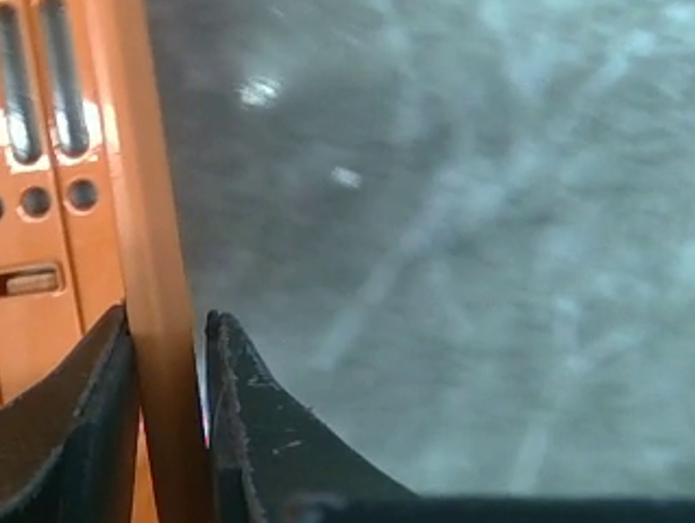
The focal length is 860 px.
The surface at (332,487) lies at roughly 3.1 inches from the camera.
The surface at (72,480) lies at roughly 3.1 inches from the camera.
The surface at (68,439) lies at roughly 3.4 inches from the camera.
